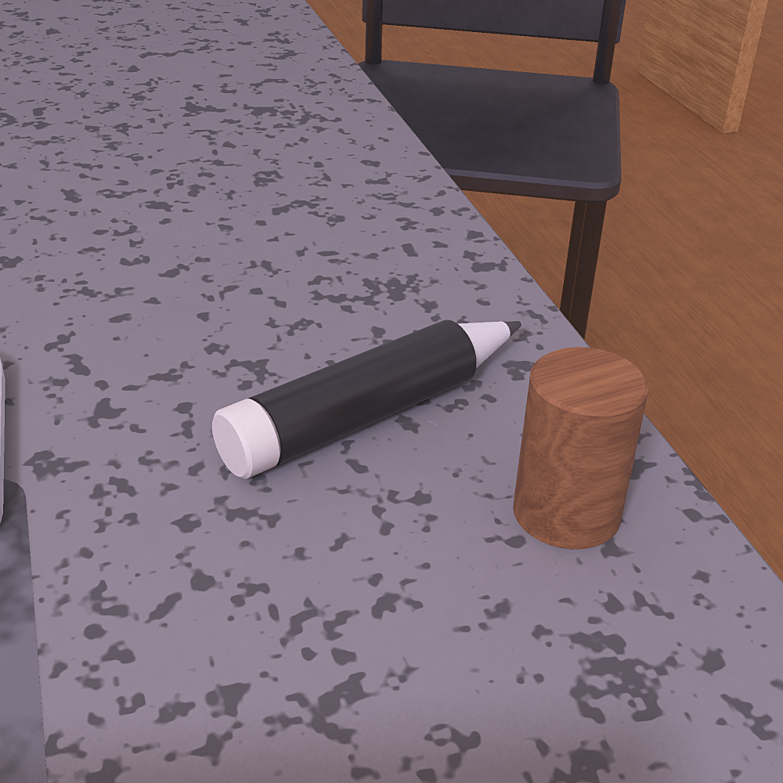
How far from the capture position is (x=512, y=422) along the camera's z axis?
29.6cm

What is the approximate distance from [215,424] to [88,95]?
259 millimetres

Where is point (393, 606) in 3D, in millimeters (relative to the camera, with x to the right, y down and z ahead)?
(0, 47, 241)

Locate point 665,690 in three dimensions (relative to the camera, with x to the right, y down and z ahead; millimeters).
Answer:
(56, 61, 224)

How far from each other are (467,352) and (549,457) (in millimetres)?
61

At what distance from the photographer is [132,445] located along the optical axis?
11.12 inches

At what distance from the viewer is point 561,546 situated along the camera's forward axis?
256 millimetres

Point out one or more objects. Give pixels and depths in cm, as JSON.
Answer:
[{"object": "cylinder", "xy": [578, 446], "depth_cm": 23.8}]

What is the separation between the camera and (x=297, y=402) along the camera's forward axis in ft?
0.888

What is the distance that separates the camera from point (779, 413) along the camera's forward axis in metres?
1.854

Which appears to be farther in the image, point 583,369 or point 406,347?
point 406,347

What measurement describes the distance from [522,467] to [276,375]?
8.7 cm

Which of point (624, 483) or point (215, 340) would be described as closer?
point (624, 483)

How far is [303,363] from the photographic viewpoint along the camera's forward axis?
0.315m

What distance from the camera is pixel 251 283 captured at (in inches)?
13.79

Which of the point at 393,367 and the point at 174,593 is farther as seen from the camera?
the point at 393,367

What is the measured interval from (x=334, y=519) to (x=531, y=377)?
59 mm

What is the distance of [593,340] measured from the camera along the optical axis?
79.43 inches
